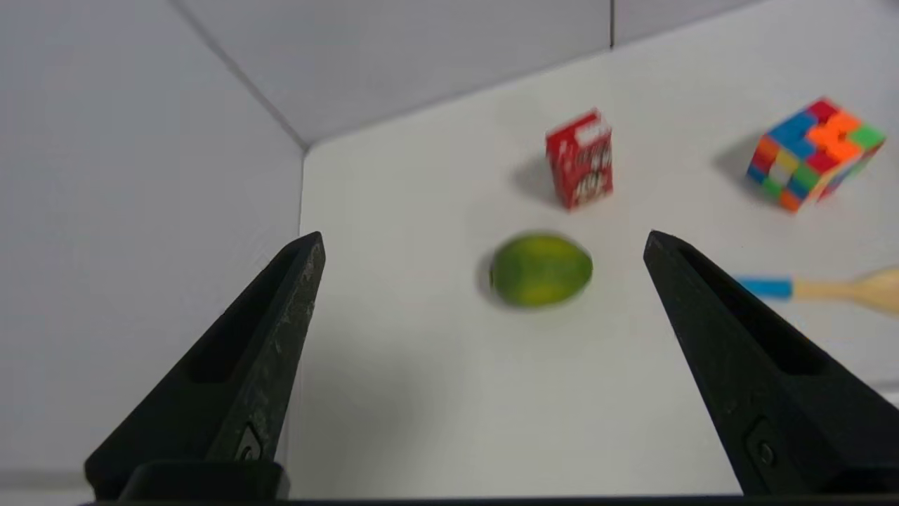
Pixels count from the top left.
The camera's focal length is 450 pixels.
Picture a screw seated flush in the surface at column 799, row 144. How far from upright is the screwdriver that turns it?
2 degrees.

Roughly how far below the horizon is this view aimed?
57 degrees.

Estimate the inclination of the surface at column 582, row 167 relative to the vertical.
1 degree.

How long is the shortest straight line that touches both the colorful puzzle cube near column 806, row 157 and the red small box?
4.5 inches.

